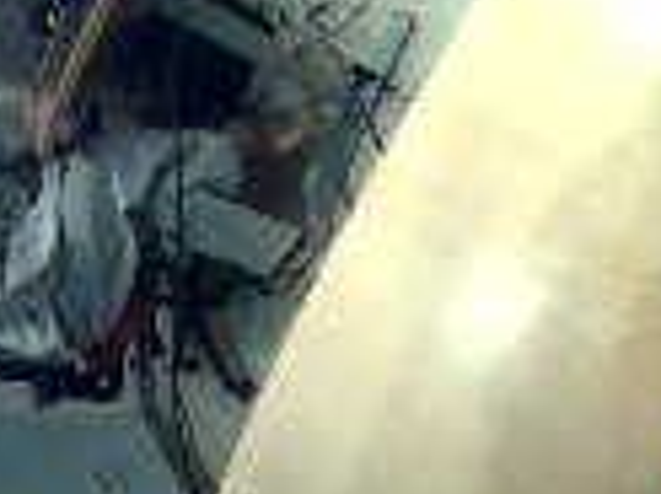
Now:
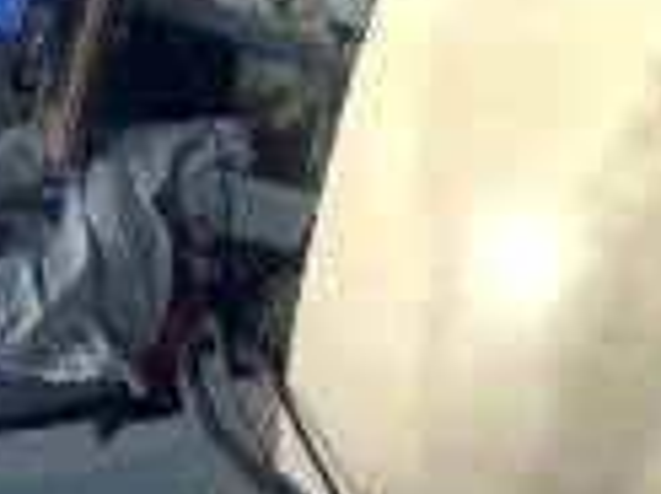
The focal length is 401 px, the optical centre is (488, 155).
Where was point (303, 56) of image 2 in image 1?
[315, 85]
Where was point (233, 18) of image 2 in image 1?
[252, 28]
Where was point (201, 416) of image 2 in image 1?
[139, 393]
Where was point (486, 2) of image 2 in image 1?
[470, 324]
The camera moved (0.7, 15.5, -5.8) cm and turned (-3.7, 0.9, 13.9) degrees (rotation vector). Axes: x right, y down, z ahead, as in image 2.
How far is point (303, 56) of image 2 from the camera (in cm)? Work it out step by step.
Same point in image 1: (315, 85)
Lens distortion: too large to triangulate
Estimated depth: about 104.9 cm
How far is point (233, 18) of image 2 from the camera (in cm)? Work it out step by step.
Same point in image 1: (252, 28)
Lens distortion: too large to triangulate
Estimated depth: about 85.3 cm
